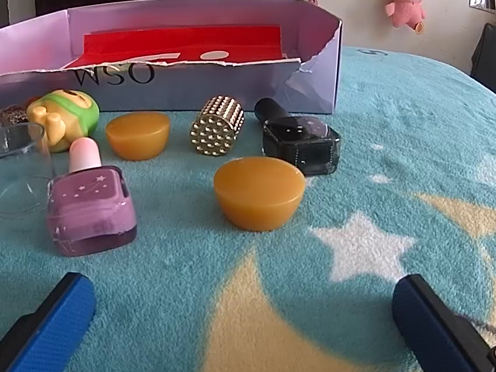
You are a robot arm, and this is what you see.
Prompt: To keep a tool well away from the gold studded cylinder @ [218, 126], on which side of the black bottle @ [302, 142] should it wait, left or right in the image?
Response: right

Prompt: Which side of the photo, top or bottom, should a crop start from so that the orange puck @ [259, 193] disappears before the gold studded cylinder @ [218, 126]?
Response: bottom

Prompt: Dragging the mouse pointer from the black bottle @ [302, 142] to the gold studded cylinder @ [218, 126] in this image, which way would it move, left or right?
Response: left

